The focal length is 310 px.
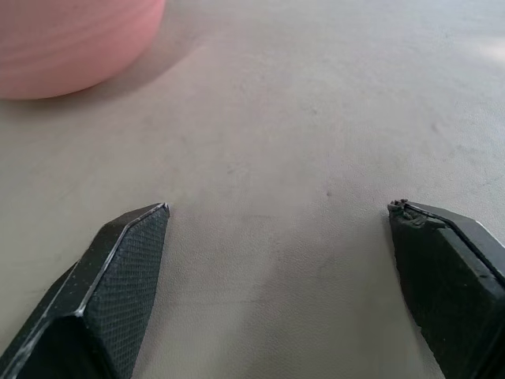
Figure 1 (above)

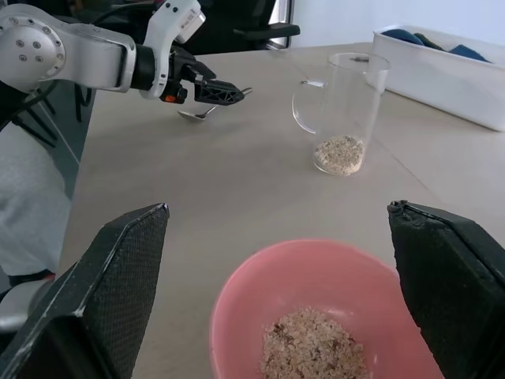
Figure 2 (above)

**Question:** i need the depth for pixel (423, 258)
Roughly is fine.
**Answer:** 8 cm

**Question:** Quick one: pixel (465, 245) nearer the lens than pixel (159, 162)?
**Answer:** yep

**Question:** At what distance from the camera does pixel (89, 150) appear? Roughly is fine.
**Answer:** 40 cm

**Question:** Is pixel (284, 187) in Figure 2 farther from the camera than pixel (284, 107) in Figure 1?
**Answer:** yep

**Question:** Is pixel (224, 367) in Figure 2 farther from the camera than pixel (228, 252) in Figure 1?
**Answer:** yep

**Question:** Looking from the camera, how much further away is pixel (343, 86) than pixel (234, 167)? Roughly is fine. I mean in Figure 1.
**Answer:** 3 cm

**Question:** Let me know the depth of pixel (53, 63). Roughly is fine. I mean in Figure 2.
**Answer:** 29 cm

